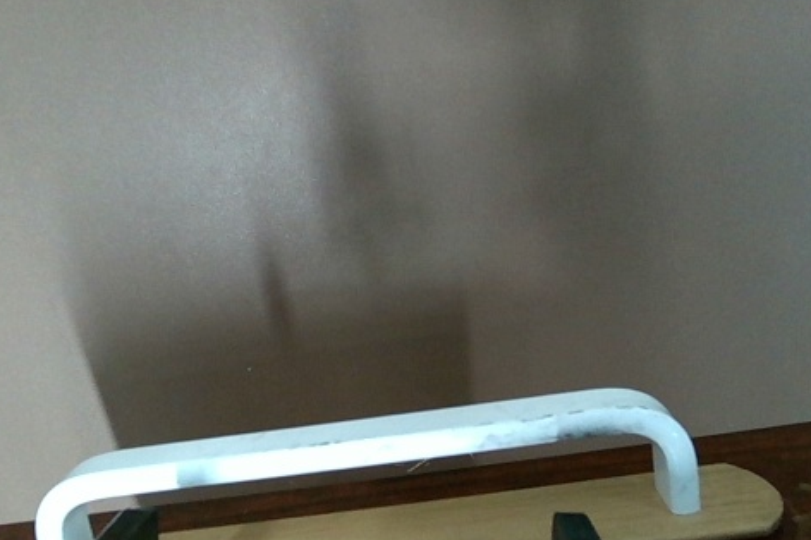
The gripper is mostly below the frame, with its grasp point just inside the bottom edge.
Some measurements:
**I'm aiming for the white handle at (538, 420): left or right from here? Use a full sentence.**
The white handle at (538, 420) lies to the gripper's right.

